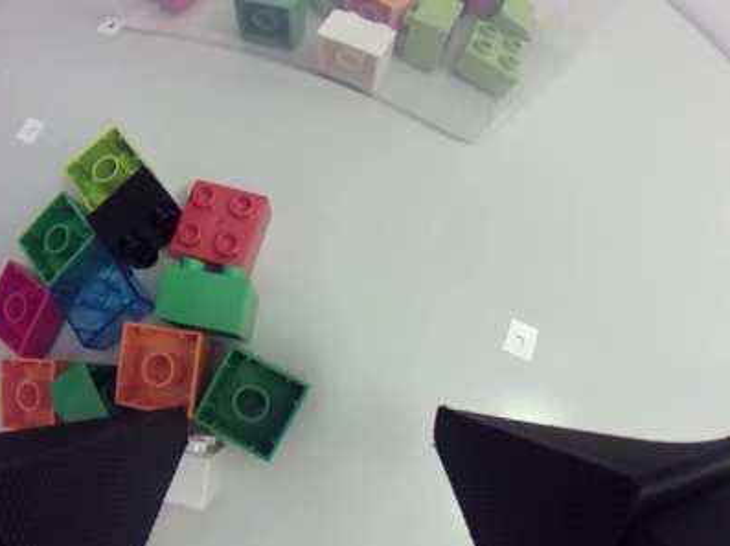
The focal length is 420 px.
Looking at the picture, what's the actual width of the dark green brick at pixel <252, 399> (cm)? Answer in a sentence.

I'd estimate 3.2 centimetres.

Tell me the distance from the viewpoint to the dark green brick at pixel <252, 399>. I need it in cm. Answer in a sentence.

I'd estimate 14.9 centimetres.

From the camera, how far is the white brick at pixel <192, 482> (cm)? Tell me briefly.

13.0 centimetres.

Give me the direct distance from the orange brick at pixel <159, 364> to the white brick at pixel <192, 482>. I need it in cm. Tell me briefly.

Looks like 4.6 centimetres.

